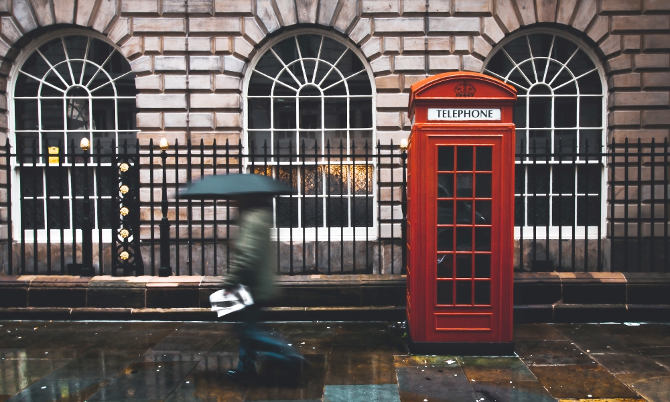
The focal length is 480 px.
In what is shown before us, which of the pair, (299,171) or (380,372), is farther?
(299,171)

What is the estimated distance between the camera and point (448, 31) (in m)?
8.10

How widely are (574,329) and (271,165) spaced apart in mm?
5152

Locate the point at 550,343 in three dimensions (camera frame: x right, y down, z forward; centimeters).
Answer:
(238, 157, 534)

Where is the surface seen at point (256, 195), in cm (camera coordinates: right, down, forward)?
(-65, -5, 403)

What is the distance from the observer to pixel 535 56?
848 centimetres

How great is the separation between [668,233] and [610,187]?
1187 mm

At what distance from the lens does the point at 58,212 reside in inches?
333

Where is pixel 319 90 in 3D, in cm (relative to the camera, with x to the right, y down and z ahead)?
(-26, -191, 840)

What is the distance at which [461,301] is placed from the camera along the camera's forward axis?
4859 millimetres

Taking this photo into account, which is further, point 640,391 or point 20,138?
point 20,138

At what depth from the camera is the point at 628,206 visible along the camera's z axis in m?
8.05

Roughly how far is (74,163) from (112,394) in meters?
3.68

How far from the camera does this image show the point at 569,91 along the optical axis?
8.51m

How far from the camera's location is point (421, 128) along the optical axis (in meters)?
4.70

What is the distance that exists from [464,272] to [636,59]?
586 centimetres

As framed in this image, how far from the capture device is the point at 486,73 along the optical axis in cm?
845

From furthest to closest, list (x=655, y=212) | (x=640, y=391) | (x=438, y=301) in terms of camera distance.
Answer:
(x=655, y=212), (x=438, y=301), (x=640, y=391)

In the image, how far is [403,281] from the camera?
626 centimetres

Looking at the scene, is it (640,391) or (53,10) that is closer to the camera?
(640,391)

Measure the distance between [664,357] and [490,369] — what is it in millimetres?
1905

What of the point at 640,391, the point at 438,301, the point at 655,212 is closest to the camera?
the point at 640,391

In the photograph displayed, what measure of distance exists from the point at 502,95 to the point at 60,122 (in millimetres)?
7461
